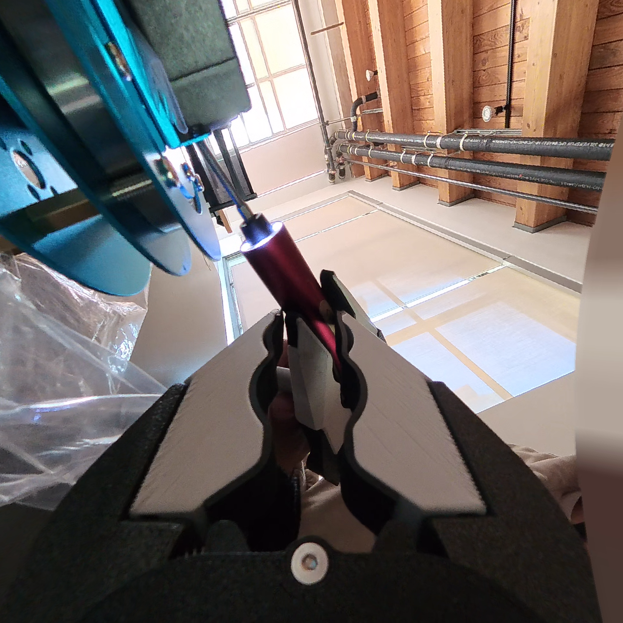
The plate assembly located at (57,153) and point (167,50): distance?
0.04 meters

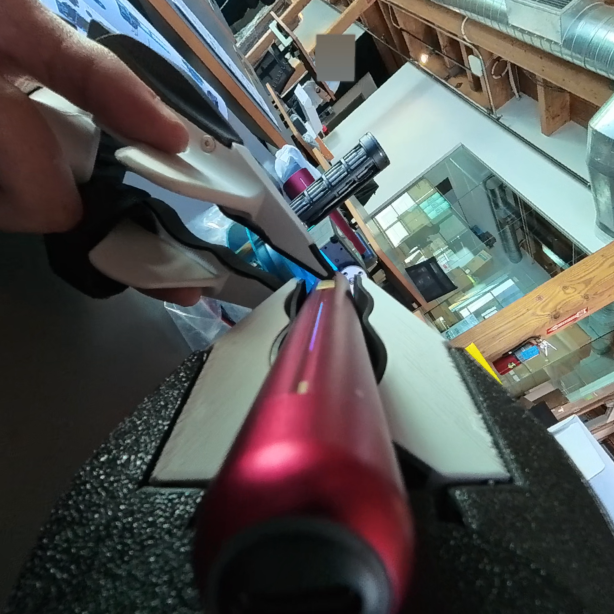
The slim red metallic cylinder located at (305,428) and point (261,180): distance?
0.11 meters

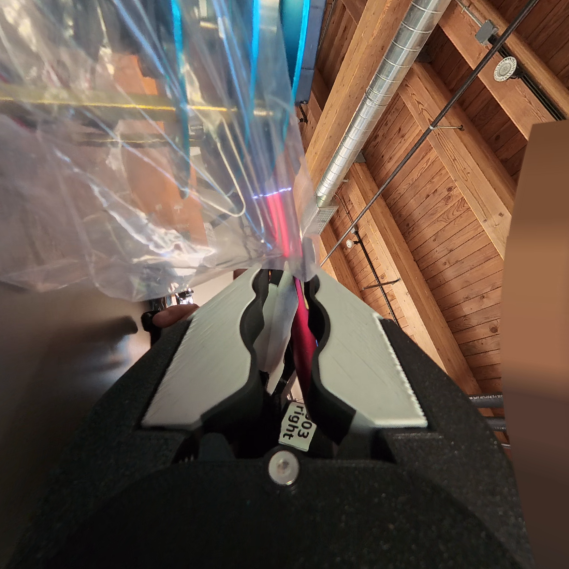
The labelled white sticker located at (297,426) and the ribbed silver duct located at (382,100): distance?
3.18 meters

